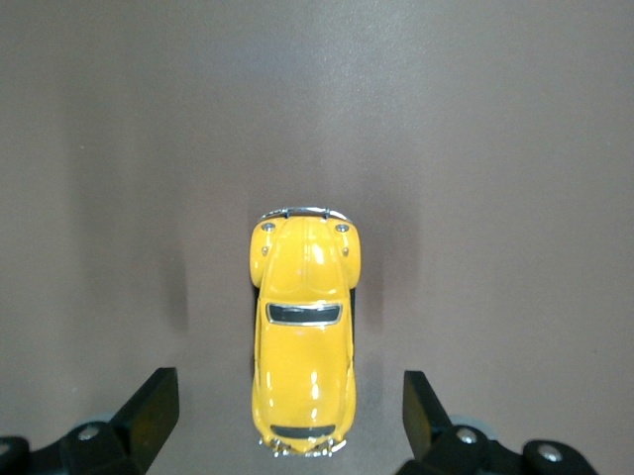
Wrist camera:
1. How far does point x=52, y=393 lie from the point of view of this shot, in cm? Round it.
18 cm.
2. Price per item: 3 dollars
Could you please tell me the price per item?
3 dollars
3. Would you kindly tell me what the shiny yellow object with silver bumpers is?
A toy car
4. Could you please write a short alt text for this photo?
A yellow toy car sits on a plain grey surface between two black gripper fingers.
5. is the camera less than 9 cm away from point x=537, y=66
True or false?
False.
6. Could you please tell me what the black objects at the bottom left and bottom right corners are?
Gripper fingers
